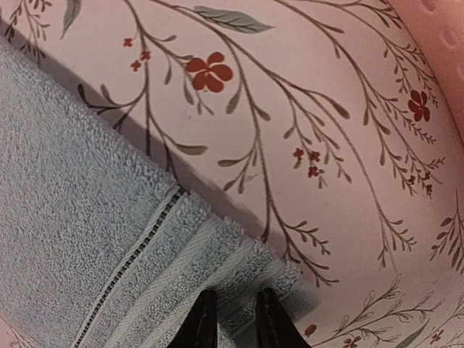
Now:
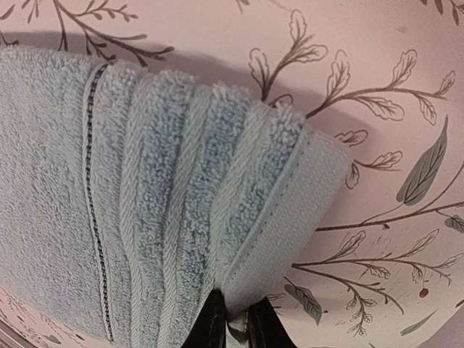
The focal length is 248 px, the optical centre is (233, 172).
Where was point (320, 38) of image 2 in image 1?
[400, 288]
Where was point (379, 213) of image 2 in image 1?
out of view
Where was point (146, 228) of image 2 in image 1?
out of view
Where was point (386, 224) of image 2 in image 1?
out of view
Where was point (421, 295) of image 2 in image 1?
out of view
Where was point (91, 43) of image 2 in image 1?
[290, 256]
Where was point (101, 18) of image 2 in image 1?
[307, 242]
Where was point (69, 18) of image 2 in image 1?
[280, 225]
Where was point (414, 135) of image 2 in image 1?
[410, 328]
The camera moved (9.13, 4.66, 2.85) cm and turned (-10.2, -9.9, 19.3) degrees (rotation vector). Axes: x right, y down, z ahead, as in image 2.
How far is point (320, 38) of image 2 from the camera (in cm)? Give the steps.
In image 1: (400, 288)
Lens distortion: too large to triangulate
Depth ~ 5.9 cm
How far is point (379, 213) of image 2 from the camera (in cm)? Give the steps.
In image 1: out of view, so can't triangulate
Depth ~ 7.6 cm
